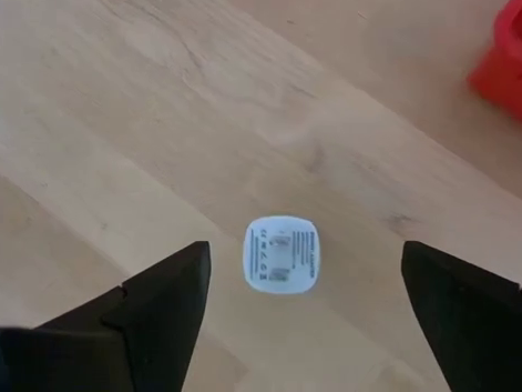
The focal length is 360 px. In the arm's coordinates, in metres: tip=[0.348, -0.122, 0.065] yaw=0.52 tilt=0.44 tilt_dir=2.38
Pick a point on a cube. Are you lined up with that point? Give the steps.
Cube: at (280, 255)
Spot straight below the gripper: (309, 250)
Gap right in the picture ≈ -0.010 m
Gap up in the picture ≈ -0.002 m
Picture right, in the arm's axes = (cos(yaw), sin(yaw)) = (cos(0.52), sin(0.52)) = (0.868, 0.497)
Picture up, in the arm's axes = (-sin(yaw), cos(yaw)) = (-0.497, 0.868)
Move = gap right * picture right + gap up * picture up = -0.010 * (0.868, 0.497) + (-0.002) * (-0.497, 0.868) = (-0.008, -0.007) m
Goal = tip + move = (0.348, -0.122) + (-0.008, -0.007) = (0.340, -0.129) m
Distance to move = sqrt((-0.008)^2 + (-0.007)^2) = 0.011 m
Lined up (within 0.02 m)? 0.011 < 0.02, so yes
